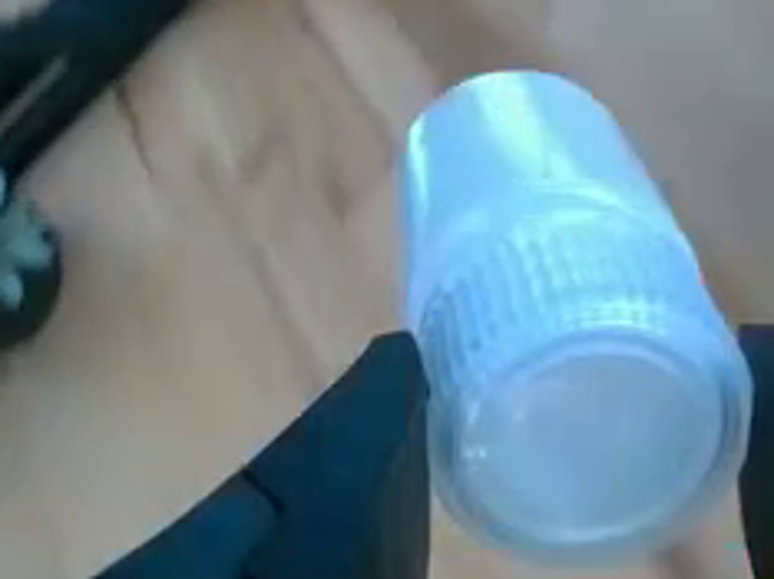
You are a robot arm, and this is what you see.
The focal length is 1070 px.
the white bottle at pixel (573,335) aperture needed: 1in
the white bottle at pixel (573,335) z distance from camera: 4in
